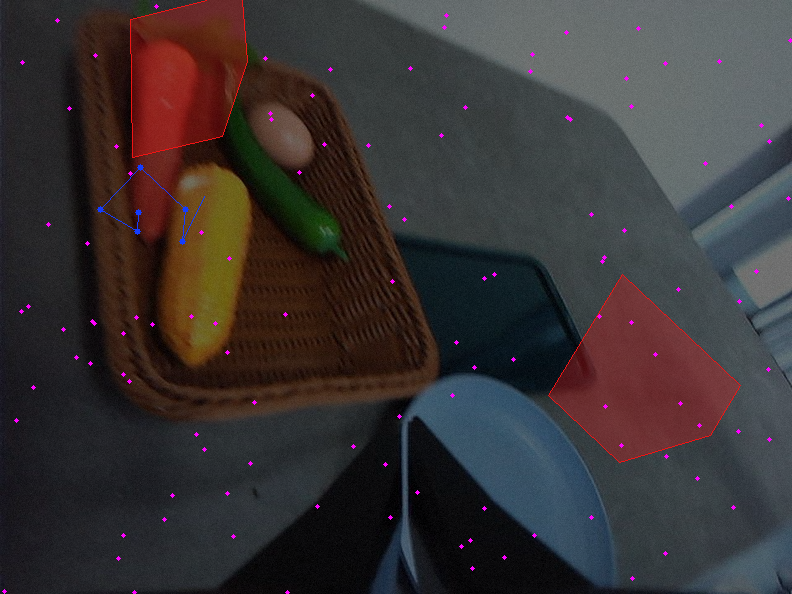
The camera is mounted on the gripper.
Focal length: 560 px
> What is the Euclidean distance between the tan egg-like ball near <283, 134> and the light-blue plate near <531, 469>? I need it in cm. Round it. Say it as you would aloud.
Thirty-three centimetres.
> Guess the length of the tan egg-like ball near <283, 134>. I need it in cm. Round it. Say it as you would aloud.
Six centimetres.
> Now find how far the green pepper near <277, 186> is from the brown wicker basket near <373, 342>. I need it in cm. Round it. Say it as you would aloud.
Fourteen centimetres.
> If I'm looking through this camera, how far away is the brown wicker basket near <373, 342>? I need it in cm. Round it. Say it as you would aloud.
Thirty-nine centimetres.
